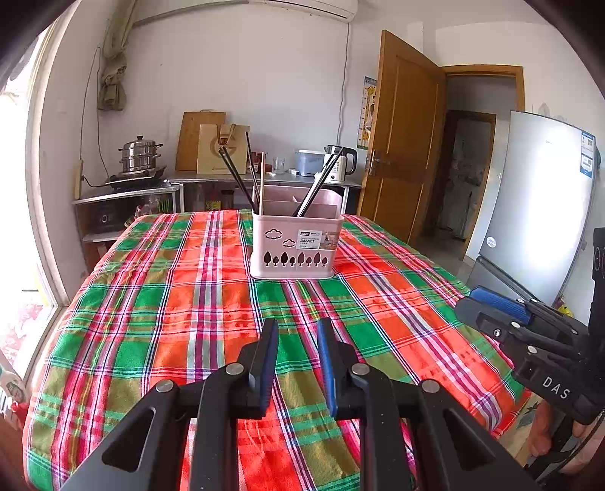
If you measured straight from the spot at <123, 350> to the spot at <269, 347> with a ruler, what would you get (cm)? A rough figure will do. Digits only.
23
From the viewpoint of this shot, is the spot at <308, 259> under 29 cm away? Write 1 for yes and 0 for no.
0
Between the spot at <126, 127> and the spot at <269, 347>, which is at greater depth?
spot at <126, 127>
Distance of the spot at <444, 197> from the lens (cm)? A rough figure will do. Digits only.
295
